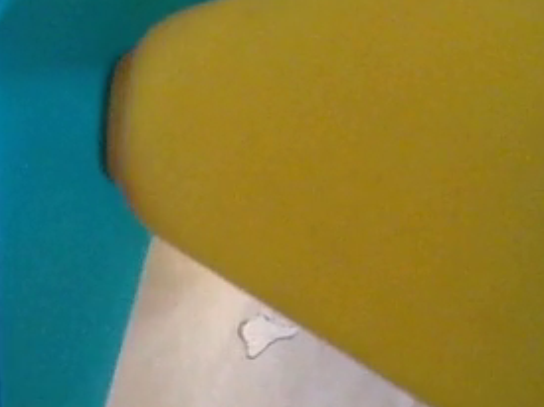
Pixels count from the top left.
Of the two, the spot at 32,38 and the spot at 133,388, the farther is the spot at 133,388.
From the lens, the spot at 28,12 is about 0.07 m away.
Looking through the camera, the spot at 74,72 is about 0.08 m away.
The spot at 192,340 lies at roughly 0.11 m from the camera.
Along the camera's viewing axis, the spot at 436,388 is 0.05 m out.
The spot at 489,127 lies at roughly 0.05 m from the camera.
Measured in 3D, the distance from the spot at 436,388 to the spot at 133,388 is 0.06 m.
